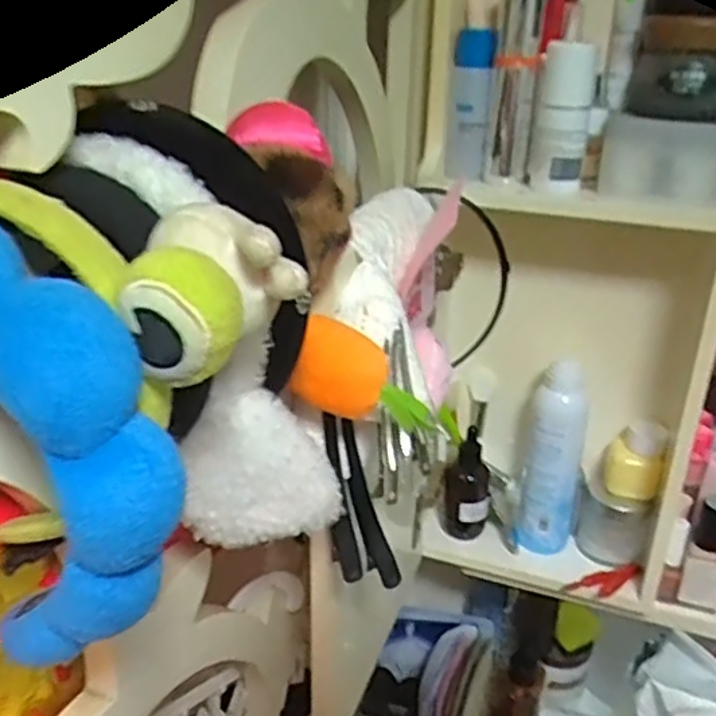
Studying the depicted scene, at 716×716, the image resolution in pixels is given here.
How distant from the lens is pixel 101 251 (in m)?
0.240

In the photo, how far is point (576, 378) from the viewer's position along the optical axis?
2.253 ft

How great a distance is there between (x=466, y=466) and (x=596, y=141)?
1.062 feet

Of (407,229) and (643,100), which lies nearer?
(407,229)

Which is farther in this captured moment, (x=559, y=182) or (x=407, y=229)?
(x=559, y=182)

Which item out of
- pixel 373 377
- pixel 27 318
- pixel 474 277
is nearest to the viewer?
pixel 27 318

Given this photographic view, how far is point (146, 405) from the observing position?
246 millimetres

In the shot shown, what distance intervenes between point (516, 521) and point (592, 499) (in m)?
0.081

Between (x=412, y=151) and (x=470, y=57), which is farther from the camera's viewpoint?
(x=412, y=151)

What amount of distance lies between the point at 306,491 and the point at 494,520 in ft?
1.506

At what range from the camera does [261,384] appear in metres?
0.320

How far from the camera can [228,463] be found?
0.328 metres

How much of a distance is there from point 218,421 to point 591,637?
84.6 centimetres

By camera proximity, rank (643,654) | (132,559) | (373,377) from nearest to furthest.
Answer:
(132,559), (373,377), (643,654)

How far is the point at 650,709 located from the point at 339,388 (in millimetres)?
675

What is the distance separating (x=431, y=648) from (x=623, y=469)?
0.320 m

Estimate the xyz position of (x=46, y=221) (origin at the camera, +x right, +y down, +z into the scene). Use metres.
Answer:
(-0.097, -0.042, 0.235)

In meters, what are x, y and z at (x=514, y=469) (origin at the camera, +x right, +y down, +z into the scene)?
(0.160, 0.114, 0.774)

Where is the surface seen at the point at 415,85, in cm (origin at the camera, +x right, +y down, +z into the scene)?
(4.8, -22.9, 63.7)

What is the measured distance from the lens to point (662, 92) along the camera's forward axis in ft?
1.773

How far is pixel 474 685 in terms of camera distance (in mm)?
834

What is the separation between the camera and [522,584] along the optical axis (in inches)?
28.82

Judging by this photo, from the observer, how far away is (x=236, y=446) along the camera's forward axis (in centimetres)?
32.2
